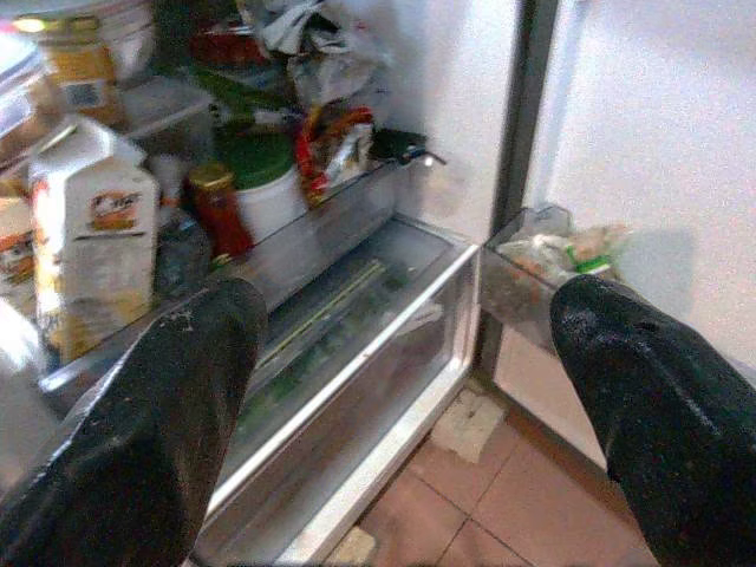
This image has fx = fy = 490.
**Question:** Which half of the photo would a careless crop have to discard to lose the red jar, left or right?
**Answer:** Left.

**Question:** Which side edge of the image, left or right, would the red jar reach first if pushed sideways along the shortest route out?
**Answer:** Left.

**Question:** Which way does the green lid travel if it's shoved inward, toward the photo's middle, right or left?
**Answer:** Right.

